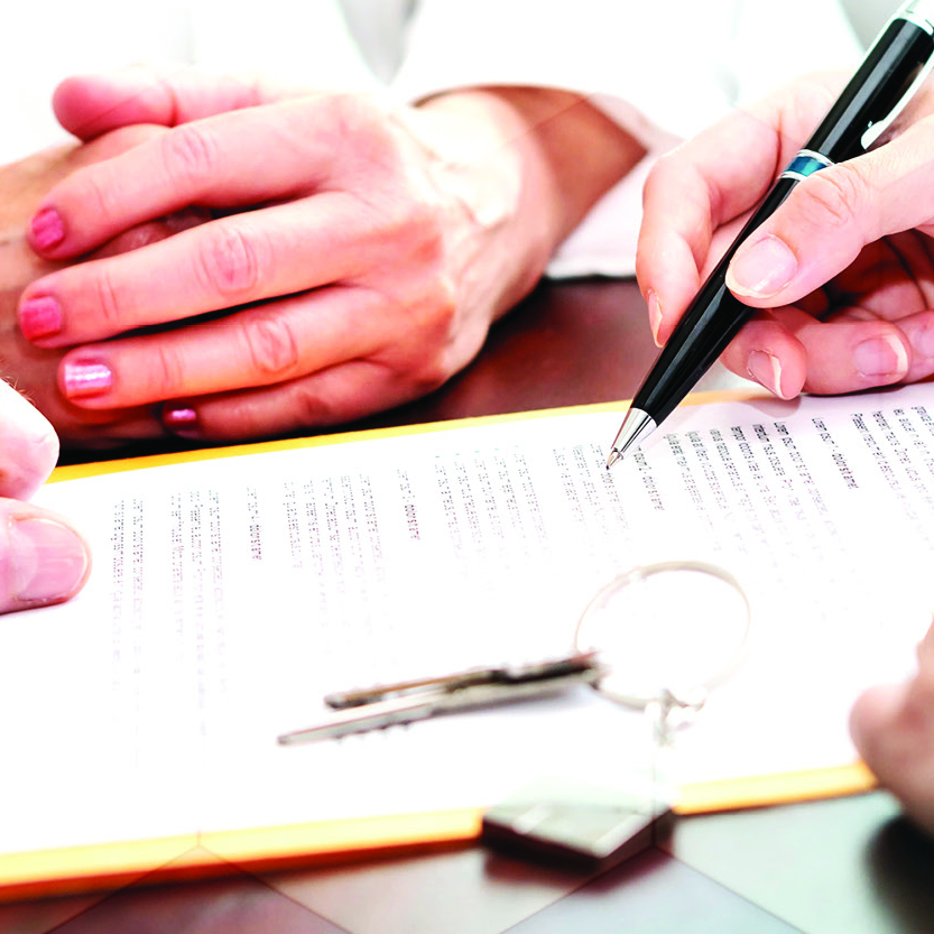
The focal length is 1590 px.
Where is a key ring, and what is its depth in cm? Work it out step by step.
Pixel: (666, 689)
Opposite edges: (593, 683), (748, 599)
Size in the image = √((748 − 593)² + (683 − 599)²) = 176 px
True size ≈ 2.8 cm
Depth = focal length × true size ÷ size in the image = 1590 × 2.8 ÷ 176 = 25.3 cm
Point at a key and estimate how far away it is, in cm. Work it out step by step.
Pixel: (445, 696)
Opposite edges: (283, 736), (602, 666)
Size in the image = √((602 − 283)² + (736 − 666)²) = 327 px
True size ≈ 5.4 cm
Depth = focal length × true size ÷ size in the image = 1590 × 5.4 ÷ 327 = 26.3 cm
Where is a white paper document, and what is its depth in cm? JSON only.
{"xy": [445, 601], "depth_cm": 29.5}
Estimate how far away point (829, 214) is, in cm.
34.6
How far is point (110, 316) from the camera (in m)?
0.407
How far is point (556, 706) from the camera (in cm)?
26.1
